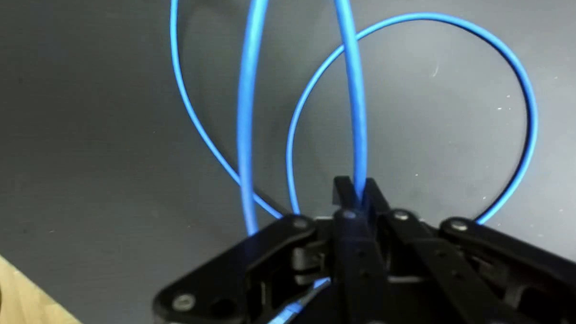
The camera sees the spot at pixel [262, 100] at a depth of 36.5 centimeters.
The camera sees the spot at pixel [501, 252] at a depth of 10.5 centimeters.
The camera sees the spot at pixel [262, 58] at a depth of 36.1 centimeters.
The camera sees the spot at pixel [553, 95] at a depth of 31.4 centimeters.
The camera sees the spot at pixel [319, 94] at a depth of 35.4 centimeters.
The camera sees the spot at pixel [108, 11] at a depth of 38.9 centimeters.
